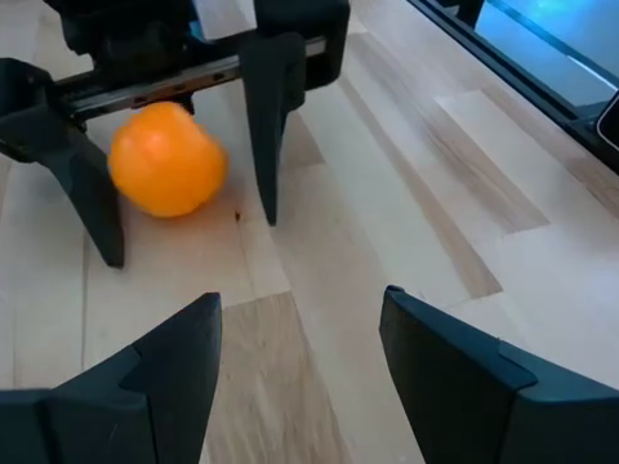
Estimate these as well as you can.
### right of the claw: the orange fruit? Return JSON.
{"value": false}

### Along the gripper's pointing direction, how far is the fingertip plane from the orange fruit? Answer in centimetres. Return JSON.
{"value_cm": 8.4}

